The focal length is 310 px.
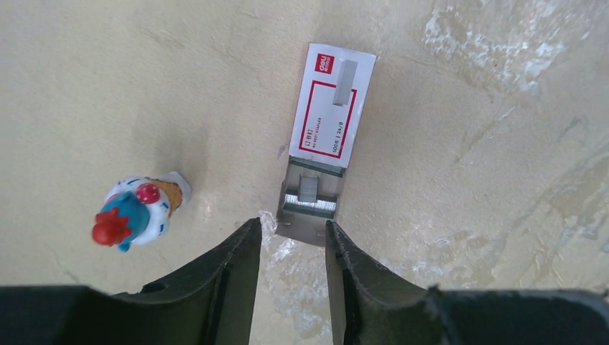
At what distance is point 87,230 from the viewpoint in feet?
0.83

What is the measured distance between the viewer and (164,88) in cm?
20.8

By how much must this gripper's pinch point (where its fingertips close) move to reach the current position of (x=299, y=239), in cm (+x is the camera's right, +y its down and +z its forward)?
(0.1, 2.0, 6.4)

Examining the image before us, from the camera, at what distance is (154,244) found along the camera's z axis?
247 millimetres

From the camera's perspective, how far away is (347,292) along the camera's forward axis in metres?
0.07

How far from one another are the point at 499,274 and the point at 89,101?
31.4cm

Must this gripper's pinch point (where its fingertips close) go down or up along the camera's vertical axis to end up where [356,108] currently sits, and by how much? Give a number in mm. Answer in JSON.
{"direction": "up", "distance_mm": 64}

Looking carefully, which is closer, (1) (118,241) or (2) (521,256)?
(1) (118,241)

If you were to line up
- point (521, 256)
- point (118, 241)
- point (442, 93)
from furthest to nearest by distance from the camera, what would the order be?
1. point (521, 256)
2. point (442, 93)
3. point (118, 241)

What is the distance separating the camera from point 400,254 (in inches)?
8.60

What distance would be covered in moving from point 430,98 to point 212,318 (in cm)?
16.9

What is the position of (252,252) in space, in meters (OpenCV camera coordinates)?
(-0.022, 0.030, 0.119)

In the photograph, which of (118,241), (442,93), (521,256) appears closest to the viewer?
(118,241)

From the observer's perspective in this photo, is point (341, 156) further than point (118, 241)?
Yes

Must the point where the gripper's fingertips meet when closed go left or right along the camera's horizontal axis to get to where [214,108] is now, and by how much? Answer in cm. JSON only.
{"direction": "left", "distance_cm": 5.6}

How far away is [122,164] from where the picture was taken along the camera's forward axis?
0.23 metres

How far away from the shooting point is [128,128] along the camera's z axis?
221 mm

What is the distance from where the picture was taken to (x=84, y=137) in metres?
0.23

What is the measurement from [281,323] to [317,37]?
8.52 inches

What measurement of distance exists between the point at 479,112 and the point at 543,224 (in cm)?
8.6

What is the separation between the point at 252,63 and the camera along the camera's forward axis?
19.5 centimetres

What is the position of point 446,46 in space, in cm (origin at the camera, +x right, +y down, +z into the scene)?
(7.9, -7.4, 17.6)

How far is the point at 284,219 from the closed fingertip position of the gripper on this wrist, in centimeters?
6.7

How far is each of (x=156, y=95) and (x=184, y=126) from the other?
0.03m

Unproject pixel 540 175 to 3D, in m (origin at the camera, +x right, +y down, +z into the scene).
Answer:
(0.143, 0.000, 0.189)

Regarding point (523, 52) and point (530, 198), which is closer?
point (523, 52)
